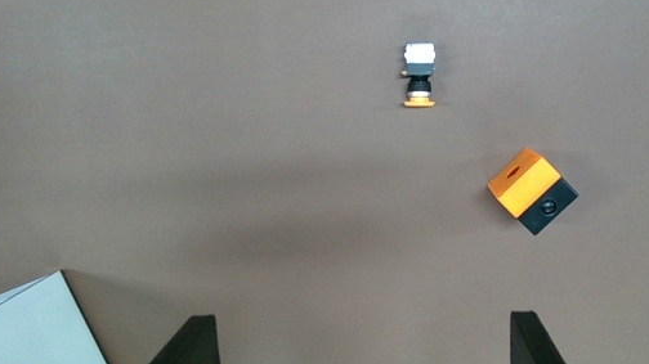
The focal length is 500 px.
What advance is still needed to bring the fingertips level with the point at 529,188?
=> Roughly 16.0 inches.
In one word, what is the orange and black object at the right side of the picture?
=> Block
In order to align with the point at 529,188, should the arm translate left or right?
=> I'd say right.
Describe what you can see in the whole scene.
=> You are looking down at a plain grey-brown surface with two small objects on it: a little figure-like piece in white, dark and yellow-orange near the top, and an orange and black block with round holes on the right. A pale, light-blue angular object enters at the bottom left corner. Two dark gripper fingers show at the bottom edge, set apart from each other.
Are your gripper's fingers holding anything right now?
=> No, nothing.
